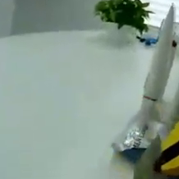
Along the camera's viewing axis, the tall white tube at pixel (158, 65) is 25 centimeters out.
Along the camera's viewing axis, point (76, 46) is 79 centimeters out.
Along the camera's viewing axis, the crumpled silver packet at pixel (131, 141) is 21 centimeters out.
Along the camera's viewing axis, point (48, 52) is 64 centimeters out.
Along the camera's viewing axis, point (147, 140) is 21 centimeters out.
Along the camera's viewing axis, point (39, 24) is 310 centimeters out.
